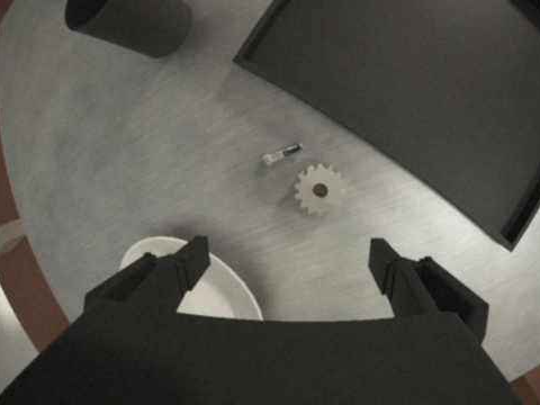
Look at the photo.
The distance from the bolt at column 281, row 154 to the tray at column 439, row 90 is 14 centimeters.
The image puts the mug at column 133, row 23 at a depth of 15 centimeters.
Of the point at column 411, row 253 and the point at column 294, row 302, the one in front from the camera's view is the point at column 411, row 253.
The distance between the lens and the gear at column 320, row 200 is 20 centimeters.
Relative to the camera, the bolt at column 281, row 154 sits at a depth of 21 centimeters.
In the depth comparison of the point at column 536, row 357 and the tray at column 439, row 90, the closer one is the tray at column 439, row 90.
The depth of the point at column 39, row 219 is 32 centimeters.
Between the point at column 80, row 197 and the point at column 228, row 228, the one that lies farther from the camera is the point at column 80, row 197.
